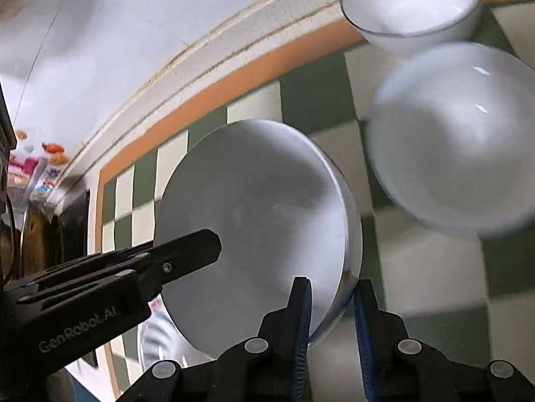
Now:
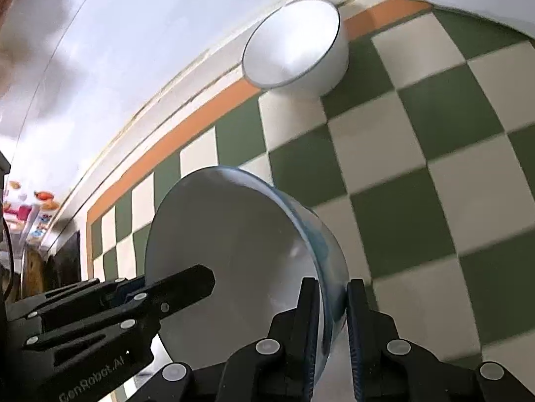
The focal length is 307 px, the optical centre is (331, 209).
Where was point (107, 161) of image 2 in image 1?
[130, 113]
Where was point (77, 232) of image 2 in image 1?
[87, 192]
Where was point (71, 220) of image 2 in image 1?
[81, 177]
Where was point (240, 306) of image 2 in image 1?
hidden
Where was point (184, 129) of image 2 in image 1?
[234, 82]
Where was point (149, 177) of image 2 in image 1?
[182, 135]
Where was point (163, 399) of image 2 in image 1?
on the gripper
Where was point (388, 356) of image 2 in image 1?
on the gripper
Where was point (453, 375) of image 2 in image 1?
on the gripper
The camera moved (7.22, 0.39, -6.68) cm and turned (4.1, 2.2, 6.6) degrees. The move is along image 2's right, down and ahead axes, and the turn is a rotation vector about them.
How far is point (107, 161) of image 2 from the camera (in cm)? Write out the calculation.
In image 1: (130, 113)
Lens distortion: too large to triangulate
Depth ~ 46.4 cm
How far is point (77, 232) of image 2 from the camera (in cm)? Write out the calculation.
In image 1: (87, 192)
Lens distortion: too large to triangulate
Depth ~ 57.1 cm
